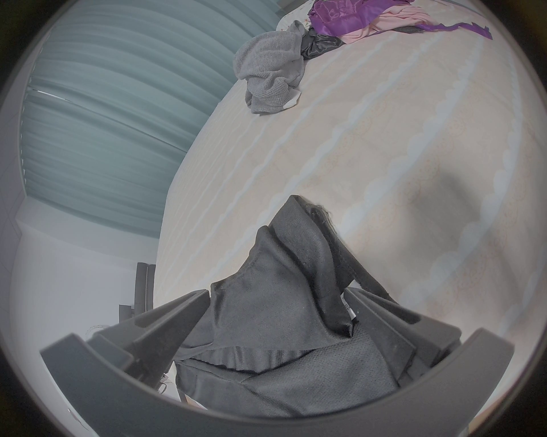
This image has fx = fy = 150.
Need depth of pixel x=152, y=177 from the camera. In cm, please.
132.0 centimetres
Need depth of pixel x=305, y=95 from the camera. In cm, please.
20.0 centimetres
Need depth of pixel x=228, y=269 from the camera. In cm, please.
21.1 centimetres
